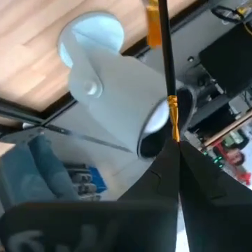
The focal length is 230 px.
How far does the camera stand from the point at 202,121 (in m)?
2.581

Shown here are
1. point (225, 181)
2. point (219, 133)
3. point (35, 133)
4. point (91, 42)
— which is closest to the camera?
point (225, 181)

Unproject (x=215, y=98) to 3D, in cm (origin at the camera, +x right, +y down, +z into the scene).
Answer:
(102.8, -31.9, 248.5)

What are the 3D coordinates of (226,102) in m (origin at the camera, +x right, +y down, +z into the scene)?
(1.131, -0.265, 2.412)

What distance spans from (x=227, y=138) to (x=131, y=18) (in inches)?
100.18

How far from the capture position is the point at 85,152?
313.1 centimetres

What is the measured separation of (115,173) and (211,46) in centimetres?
348.1

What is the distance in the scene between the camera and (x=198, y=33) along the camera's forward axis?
6.771 ft

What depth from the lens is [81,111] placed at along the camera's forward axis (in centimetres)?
221.9

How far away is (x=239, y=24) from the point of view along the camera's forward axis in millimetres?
2193

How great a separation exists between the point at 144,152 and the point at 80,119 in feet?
6.947

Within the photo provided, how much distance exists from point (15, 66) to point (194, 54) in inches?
90.58

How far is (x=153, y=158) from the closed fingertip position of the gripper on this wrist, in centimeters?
18.5

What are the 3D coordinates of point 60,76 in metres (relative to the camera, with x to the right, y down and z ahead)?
(-0.106, -0.082, 0.396)

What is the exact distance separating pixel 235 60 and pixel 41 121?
2.270 m

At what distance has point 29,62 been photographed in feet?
1.113

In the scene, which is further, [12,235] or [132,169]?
[132,169]

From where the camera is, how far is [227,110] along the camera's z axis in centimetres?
253.3

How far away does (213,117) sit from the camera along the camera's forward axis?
256.7 centimetres

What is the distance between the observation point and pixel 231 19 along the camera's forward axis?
1.894 metres

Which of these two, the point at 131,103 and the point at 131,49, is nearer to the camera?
the point at 131,103

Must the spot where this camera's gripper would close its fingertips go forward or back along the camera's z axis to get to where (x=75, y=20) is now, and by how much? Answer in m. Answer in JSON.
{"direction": "forward", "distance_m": 0.206}

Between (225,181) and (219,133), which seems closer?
(225,181)

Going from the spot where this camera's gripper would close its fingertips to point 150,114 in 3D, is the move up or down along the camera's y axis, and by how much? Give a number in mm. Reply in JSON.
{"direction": "up", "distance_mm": 31}

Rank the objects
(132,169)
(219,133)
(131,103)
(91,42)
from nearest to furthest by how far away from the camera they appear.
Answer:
(131,103)
(91,42)
(219,133)
(132,169)

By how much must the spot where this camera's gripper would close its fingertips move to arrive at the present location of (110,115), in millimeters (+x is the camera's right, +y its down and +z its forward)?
(-44, -32, 164)

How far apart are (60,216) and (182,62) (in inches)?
99.44
